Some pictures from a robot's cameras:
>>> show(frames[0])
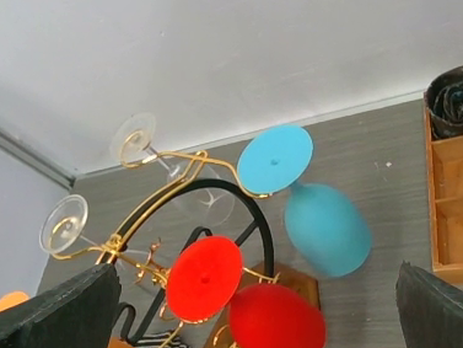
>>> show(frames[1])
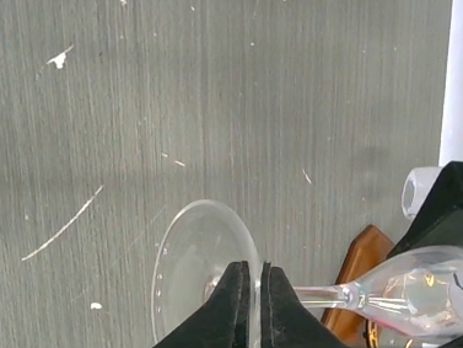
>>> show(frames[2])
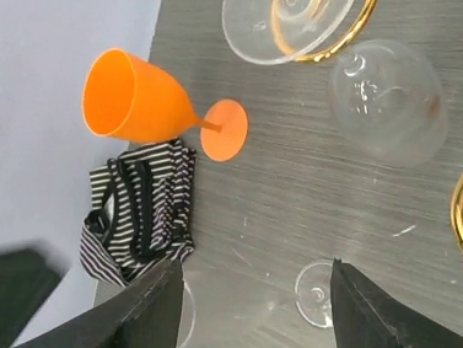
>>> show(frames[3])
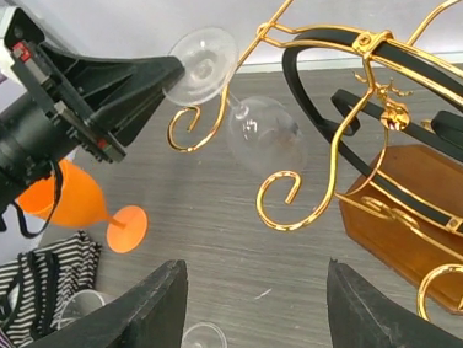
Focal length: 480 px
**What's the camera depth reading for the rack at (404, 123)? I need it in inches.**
14.2 in from the camera.

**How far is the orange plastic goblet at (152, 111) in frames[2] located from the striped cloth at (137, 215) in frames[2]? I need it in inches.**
It comes to 8.9 in.

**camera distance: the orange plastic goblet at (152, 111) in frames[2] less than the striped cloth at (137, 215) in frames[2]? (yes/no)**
yes

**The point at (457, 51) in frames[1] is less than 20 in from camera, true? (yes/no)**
no

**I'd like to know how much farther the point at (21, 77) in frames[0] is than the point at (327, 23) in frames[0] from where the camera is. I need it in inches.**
About 8.2 in further away.

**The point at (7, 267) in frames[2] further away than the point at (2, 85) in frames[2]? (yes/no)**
no

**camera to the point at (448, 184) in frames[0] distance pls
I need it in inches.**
Around 23.8 in.

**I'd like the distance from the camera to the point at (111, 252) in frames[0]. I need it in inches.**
17.2 in.

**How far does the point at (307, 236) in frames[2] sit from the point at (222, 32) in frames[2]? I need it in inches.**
Straight line: 11.2 in.

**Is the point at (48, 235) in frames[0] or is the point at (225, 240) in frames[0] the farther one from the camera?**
The point at (48, 235) in frames[0] is further away.

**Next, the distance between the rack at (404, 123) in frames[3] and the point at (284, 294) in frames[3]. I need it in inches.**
They're about 11.2 in apart.

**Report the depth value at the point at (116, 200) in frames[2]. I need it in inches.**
Around 26.7 in.

